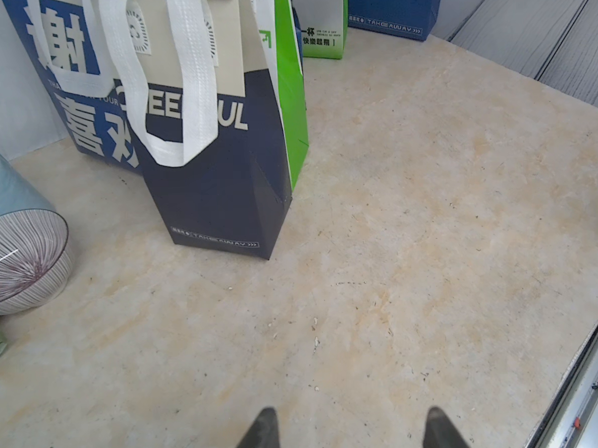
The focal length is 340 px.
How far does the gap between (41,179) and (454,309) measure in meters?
0.55

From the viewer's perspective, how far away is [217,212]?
1.155 feet

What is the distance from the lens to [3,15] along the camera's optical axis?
0.48 metres

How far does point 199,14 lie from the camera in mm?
231

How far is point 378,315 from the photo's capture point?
1.141ft

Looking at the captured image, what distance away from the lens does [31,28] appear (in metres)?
0.40

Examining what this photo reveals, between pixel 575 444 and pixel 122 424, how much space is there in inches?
15.28

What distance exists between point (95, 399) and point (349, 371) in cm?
22.4

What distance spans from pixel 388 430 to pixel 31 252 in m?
0.39

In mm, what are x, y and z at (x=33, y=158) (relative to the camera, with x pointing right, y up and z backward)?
(-369, 86, -531)

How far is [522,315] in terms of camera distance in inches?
13.35

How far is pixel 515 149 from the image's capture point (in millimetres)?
494

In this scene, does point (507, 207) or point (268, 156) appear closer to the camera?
point (268, 156)

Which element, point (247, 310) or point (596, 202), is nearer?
point (247, 310)

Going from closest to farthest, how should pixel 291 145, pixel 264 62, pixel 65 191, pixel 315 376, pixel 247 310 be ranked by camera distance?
pixel 264 62 → pixel 315 376 → pixel 247 310 → pixel 291 145 → pixel 65 191

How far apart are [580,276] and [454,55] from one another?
502mm

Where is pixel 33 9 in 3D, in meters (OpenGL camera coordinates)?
(-0.270, 0.208, -0.389)

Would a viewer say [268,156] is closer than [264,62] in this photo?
No

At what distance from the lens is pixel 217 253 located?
16.05 inches

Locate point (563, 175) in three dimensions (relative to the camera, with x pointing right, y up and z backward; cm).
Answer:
(39.4, 6.7, -45.5)

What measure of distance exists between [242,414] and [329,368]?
0.08 meters

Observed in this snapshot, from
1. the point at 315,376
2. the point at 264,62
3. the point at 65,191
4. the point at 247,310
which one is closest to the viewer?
the point at 264,62

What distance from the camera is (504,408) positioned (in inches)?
11.35
